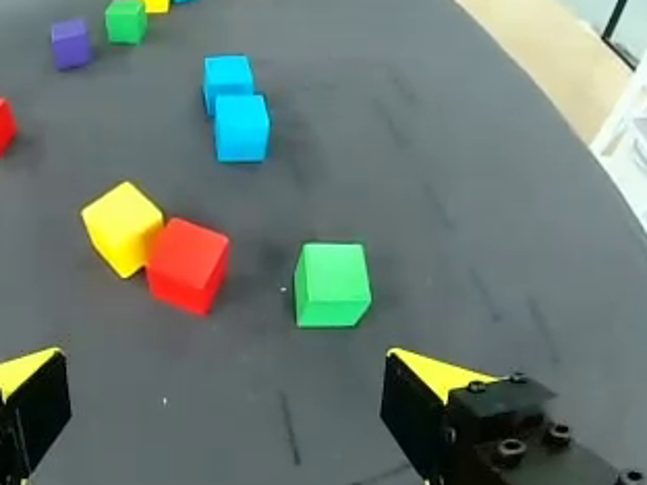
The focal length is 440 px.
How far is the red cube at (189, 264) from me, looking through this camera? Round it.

I'd say 19 cm.

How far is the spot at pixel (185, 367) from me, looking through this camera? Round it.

I'd say 19 cm.

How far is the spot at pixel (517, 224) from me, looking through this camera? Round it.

I'd say 29 cm.

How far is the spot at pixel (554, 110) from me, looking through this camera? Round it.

I'd say 39 cm.

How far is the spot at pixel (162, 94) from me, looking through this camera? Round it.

I'd say 29 cm.

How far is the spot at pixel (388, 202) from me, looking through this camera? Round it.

I'd say 27 cm.

